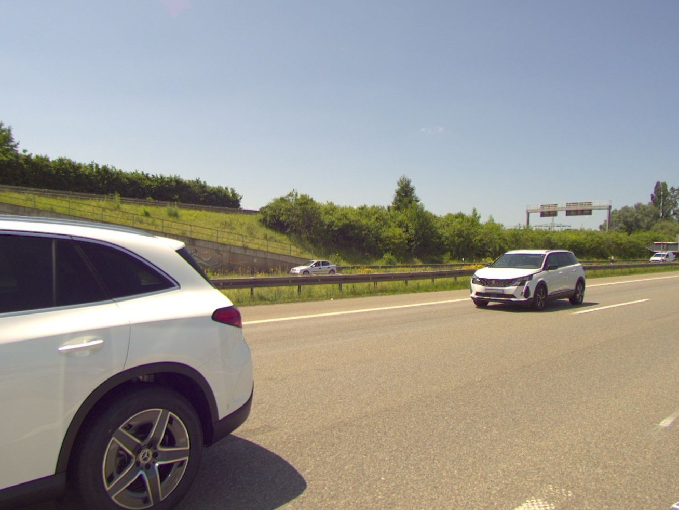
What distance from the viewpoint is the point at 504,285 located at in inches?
576

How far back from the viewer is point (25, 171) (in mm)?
49055

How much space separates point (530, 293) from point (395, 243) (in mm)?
43857

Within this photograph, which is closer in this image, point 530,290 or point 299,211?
point 530,290

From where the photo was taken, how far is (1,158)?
4740cm

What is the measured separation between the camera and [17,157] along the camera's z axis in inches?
1896

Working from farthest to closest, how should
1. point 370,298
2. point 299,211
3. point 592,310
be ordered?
1. point 299,211
2. point 370,298
3. point 592,310

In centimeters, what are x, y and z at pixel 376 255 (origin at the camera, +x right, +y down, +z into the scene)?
(393, 1, 5742)

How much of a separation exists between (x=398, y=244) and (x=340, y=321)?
4833cm

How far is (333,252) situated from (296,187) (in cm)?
780

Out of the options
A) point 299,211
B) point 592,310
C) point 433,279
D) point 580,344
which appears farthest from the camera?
point 299,211

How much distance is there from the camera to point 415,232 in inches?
2371

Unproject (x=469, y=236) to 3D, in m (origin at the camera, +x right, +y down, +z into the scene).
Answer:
(16.00, -2.27, 66.85)

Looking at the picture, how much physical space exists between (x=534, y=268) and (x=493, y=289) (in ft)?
9.29

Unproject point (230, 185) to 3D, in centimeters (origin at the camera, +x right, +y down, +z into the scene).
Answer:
(-1490, -920, 6921)

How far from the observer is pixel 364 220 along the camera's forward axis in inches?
2229

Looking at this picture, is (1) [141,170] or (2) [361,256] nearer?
(2) [361,256]

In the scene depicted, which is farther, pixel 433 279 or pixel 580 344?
pixel 433 279

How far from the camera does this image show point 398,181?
2648 inches

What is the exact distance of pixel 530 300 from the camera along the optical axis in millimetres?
14435

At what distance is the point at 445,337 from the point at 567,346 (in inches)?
73.4

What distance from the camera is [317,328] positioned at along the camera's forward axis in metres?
10.0

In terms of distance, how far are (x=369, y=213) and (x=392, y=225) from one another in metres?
3.11
